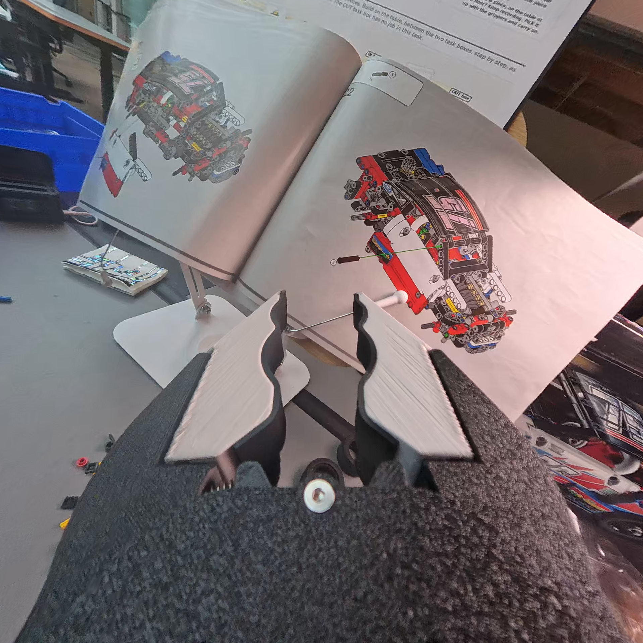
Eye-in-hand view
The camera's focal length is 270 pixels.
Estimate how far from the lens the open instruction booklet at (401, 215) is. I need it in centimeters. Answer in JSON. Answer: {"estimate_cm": 19.3}
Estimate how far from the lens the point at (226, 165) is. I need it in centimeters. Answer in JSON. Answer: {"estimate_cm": 19.6}
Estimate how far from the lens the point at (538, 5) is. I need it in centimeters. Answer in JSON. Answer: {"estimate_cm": 18.6}
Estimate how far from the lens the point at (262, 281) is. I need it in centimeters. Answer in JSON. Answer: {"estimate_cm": 20.7}
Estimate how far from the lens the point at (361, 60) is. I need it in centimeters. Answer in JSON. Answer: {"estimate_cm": 20.9}
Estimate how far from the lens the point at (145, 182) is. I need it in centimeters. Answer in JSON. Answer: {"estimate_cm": 21.5}
